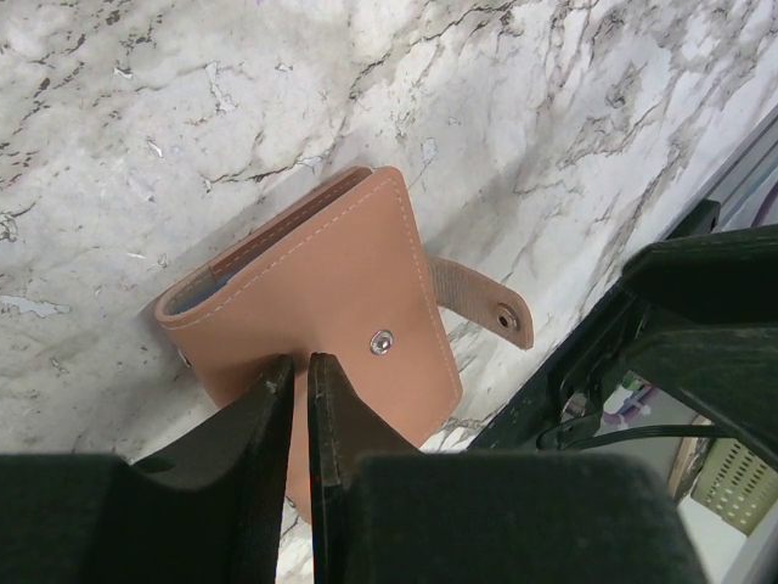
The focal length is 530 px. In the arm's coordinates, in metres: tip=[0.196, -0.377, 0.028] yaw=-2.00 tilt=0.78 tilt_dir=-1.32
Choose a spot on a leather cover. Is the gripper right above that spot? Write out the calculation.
Leather cover: pixel (320, 282)
Spot straight below the gripper: (267, 340)
Error right in the image ≈ 0.007 m
Error up in the image ≈ 0.024 m
Image right, in the arm's axes = (cos(yaw), sin(yaw)) = (cos(-2.00), sin(-2.00)) = (-0.416, -0.909)
Image up, in the arm's axes = (-sin(yaw), cos(yaw)) = (0.909, -0.416)
Move = error right · image right + error up · image up = 0.007 · (-0.416, -0.909) + 0.024 · (0.909, -0.416) = (0.019, -0.016) m
New position = tip + move = (0.196, -0.377) + (0.019, -0.016) = (0.215, -0.393) m
Distance to move = √(0.019² + (-0.016)²) = 0.025 m
Lined up (within 0.02 m)? 0.025 ≥ 0.02, so no
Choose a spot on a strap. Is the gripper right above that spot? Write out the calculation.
Strap: pixel (474, 297)
Spot straight below the gripper: (267, 340)
Error right in the image ≈ 0.058 m
Error up in the image ≈ 0.011 m
Image right, in the arm's axes = (cos(yaw), sin(yaw)) = (cos(-2.00), sin(-2.00)) = (-0.416, -0.909)
Image up, in the arm's axes = (-sin(yaw), cos(yaw)) = (0.909, -0.416)
Move = error right · image right + error up · image up = 0.058 · (-0.416, -0.909) + 0.011 · (0.909, -0.416) = (-0.014, -0.057) m
New position = tip + move = (0.196, -0.377) + (-0.014, -0.057) = (0.182, -0.434) m
Distance to move = √((-0.014)² + (-0.057)²) = 0.059 m
Lined up (within 0.02 m)? 0.059 ≥ 0.02, so no
